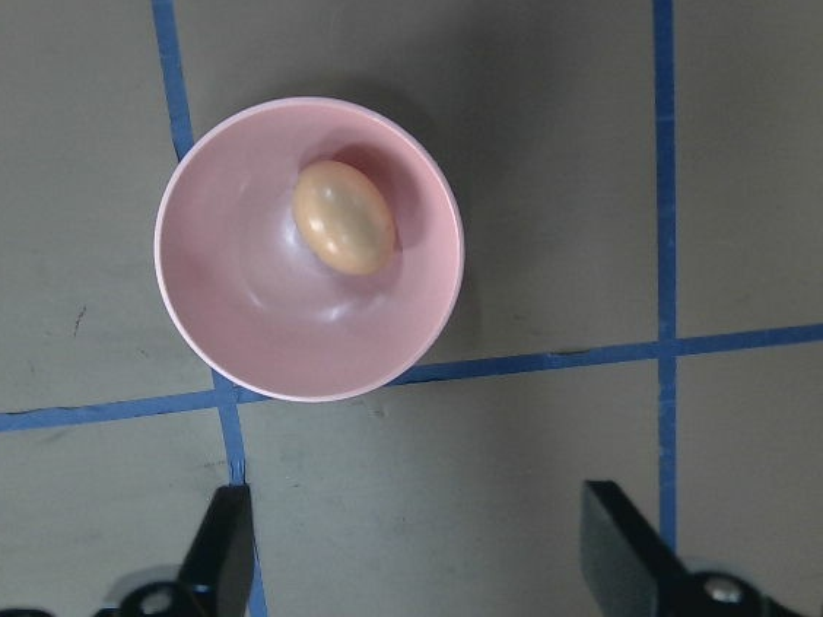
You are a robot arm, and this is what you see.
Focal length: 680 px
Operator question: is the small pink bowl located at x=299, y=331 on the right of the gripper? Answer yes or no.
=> No.
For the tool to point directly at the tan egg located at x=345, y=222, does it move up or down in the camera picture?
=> Up.
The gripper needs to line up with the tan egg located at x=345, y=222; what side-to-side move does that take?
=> 2.1 centimeters to the left.
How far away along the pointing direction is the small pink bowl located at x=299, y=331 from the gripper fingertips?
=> 17.9 centimeters.
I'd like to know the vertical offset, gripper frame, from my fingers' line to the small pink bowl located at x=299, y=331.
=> 0.6 centimeters up.
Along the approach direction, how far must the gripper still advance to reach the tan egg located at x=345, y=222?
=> 15.7 centimeters.
